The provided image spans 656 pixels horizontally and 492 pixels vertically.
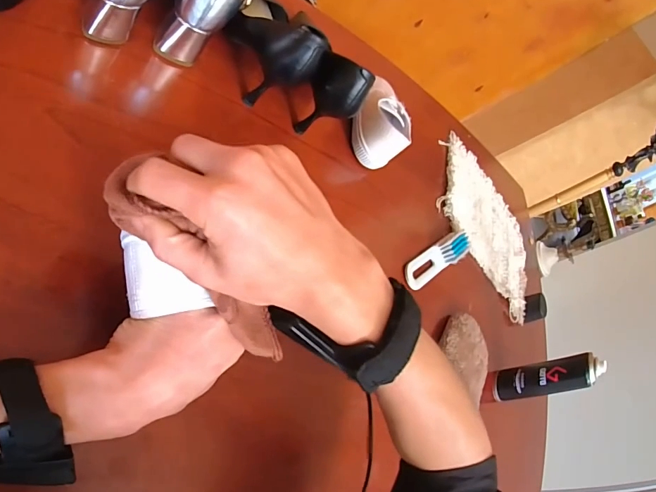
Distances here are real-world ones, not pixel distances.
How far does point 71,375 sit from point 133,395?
0.115ft

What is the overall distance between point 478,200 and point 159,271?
667mm

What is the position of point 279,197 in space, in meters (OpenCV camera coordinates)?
(-0.022, -0.022, 0.194)

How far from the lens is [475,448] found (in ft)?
0.877

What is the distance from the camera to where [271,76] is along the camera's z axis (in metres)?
0.397

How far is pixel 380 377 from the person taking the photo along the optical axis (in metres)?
0.219

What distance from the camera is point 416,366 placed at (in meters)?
0.239

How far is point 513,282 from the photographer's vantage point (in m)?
0.792

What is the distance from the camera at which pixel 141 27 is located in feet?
1.255

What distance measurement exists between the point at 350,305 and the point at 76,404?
0.146 m

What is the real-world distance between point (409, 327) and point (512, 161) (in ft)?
5.315

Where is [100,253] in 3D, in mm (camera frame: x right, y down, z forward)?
(-164, 5, 283)

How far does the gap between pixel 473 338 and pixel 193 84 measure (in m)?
0.479

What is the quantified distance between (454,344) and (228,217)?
44.6 centimetres

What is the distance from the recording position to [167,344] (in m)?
0.218

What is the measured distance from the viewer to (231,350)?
9.61 inches

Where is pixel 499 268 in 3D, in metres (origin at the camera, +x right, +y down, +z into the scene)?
(0.323, 0.036, 0.757)

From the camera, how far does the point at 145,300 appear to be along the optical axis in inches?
8.86
